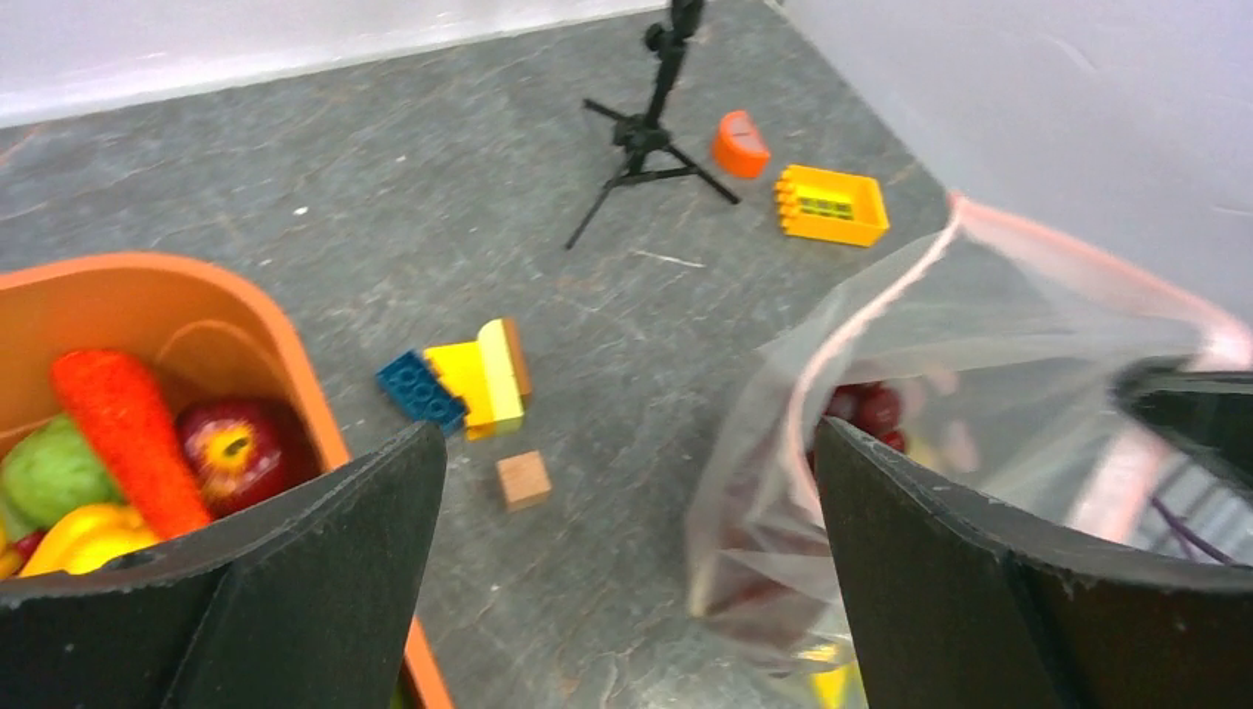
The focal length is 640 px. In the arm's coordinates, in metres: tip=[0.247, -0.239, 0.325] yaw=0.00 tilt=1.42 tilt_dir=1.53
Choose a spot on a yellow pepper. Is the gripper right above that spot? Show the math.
Yellow pepper: at (102, 531)
Going straight down, the gripper lands at: (519, 623)
Error right in the picture ≈ -0.198 m
Error up in the picture ≈ 0.019 m
Picture right, in the arm's axes = (cos(yaw), sin(yaw)) = (cos(0.00), sin(0.00)) = (1.000, 0.000)
Picture up, in the arm's axes = (-sin(yaw), cos(yaw)) = (0.000, 1.000)
Move = error right · picture right + error up · picture up = -0.198 · (1.000, 0.000) + 0.019 · (0.000, 1.000) = (-0.198, 0.019) m
Target = tip + move = (0.247, -0.239) + (-0.198, 0.019) = (0.049, -0.220) m
Distance to move = √((-0.198)² + 0.019²) = 0.199 m
Lined up (within 0.02 m)? 0.199 ≥ 0.02, so no
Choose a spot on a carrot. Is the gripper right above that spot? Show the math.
Carrot: at (107, 390)
Going straight down, the gripper lands at: (519, 623)
Error right in the picture ≈ -0.214 m
Error up in the picture ≈ 0.082 m
Picture right, in the arm's axes = (cos(yaw), sin(yaw)) = (cos(0.00), sin(0.00)) = (1.000, 0.000)
Picture up, in the arm's axes = (-sin(yaw), cos(yaw)) = (0.000, 1.000)
Move = error right · picture right + error up · picture up = -0.214 · (1.000, 0.000) + 0.082 · (0.000, 1.000) = (-0.214, 0.082) m
Target = tip + move = (0.247, -0.239) + (-0.214, 0.082) = (0.033, -0.157) m
Distance to move = √((-0.214)² + 0.082²) = 0.229 m
Lined up (within 0.02 m)? 0.229 ≥ 0.02, so no
